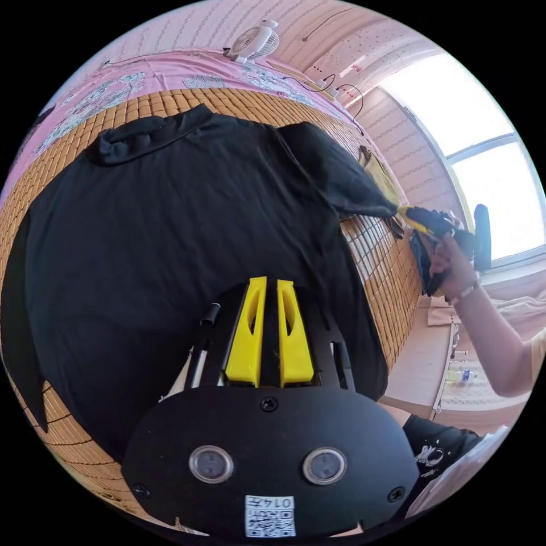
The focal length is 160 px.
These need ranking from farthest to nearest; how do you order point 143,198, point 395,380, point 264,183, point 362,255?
point 395,380
point 362,255
point 264,183
point 143,198

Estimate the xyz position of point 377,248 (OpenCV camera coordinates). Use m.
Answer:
(0.230, -0.069, 0.314)

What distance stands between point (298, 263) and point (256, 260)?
55 mm

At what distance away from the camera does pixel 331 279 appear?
21.6 centimetres

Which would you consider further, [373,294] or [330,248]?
[373,294]

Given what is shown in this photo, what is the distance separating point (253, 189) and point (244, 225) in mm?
56

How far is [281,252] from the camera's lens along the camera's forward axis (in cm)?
19.1

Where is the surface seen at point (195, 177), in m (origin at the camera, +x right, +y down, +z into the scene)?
(-0.094, -0.120, 0.153)

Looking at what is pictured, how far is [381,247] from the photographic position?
1.073 ft

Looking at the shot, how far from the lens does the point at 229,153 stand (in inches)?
6.90

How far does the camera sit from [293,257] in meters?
0.20

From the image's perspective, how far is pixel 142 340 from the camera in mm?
109

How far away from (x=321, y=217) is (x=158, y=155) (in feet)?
0.79

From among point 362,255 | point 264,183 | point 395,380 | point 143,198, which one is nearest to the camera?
point 143,198

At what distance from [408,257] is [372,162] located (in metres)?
0.34

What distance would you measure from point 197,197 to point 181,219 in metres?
0.03

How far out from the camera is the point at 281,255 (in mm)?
190

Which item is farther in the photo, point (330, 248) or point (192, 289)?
point (330, 248)

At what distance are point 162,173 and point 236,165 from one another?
3.72 inches

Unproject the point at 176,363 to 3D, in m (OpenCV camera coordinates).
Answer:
(-0.091, 0.078, 0.121)

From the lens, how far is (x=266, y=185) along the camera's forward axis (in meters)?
0.20

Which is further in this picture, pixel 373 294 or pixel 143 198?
pixel 373 294

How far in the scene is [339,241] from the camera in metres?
0.23
